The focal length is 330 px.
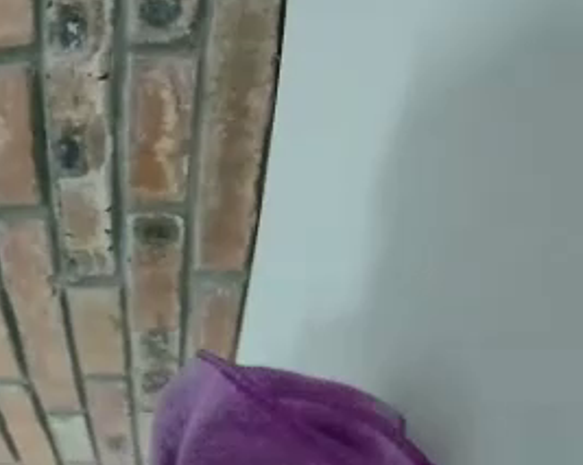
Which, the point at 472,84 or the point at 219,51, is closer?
the point at 472,84

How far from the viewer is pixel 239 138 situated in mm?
275

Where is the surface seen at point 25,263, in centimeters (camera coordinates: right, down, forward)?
(-23.0, 1.3, 23.2)

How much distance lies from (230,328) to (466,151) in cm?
27.3

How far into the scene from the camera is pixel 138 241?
26.9cm

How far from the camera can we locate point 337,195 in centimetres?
20.6

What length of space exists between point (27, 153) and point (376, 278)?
263 mm

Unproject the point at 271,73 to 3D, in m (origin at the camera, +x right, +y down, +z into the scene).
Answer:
(-0.012, -0.127, 0.268)

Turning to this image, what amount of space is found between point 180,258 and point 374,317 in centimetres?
18.7

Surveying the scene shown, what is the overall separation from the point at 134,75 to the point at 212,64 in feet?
0.19

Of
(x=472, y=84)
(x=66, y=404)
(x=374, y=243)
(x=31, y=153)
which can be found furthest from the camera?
(x=66, y=404)

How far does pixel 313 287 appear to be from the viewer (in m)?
0.22

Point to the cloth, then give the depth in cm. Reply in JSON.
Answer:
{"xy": [271, 446], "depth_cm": 7.8}

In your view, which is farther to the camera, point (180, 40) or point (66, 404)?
point (66, 404)

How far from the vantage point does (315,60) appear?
225 mm

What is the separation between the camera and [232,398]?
8.8cm

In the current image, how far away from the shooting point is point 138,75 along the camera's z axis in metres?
0.23

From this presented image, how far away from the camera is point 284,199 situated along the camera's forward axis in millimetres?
264
